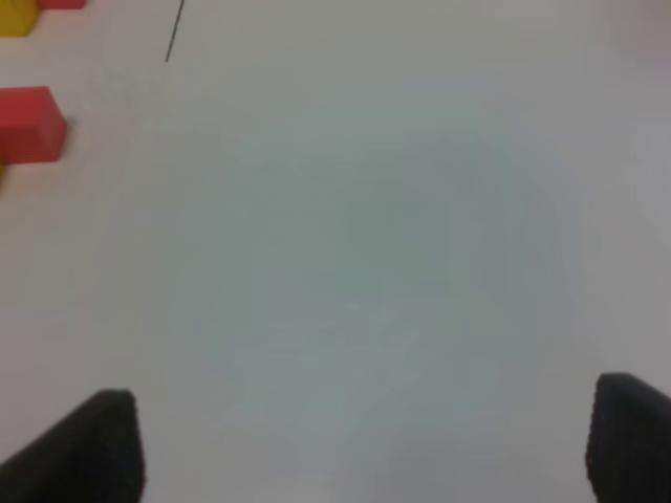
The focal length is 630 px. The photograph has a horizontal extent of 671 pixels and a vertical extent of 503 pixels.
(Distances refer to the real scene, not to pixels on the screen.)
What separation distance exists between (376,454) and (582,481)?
107 mm

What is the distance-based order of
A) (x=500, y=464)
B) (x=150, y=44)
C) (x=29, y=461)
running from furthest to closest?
(x=150, y=44) → (x=500, y=464) → (x=29, y=461)

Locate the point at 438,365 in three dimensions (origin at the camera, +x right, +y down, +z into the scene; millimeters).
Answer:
(63, 65, 375)

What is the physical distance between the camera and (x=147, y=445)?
1.162ft

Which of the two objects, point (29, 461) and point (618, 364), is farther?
point (618, 364)

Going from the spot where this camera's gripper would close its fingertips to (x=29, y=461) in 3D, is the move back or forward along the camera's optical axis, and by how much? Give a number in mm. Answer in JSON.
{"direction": "back", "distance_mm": 29}

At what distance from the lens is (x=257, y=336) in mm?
393

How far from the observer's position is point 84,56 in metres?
0.570

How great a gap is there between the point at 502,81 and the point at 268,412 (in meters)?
0.330

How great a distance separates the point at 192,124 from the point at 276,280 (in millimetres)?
171

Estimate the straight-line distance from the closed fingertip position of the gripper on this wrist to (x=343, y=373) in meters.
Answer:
0.258

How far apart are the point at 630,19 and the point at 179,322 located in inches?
18.11

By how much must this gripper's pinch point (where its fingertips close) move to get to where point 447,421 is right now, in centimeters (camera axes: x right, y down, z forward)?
(5.9, 6.2, 23.4)

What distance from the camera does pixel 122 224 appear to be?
452mm

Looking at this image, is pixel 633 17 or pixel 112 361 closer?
pixel 112 361

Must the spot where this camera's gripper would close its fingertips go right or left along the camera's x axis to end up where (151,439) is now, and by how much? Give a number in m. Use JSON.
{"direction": "left", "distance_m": 0.106}

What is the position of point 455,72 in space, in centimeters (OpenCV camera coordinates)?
(10.2, -15.2, 52.8)

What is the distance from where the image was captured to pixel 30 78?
0.555 metres

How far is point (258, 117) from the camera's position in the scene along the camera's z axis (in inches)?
20.13

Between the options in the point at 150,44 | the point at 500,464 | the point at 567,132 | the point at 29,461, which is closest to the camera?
the point at 29,461

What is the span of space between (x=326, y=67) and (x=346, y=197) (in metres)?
0.149

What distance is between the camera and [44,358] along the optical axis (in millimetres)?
391

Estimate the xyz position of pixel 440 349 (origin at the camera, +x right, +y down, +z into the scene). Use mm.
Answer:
(65, 57, 381)

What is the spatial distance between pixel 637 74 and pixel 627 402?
19.01 inches

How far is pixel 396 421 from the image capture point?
1.166ft

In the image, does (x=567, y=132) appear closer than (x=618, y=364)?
No

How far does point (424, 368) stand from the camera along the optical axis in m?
0.374
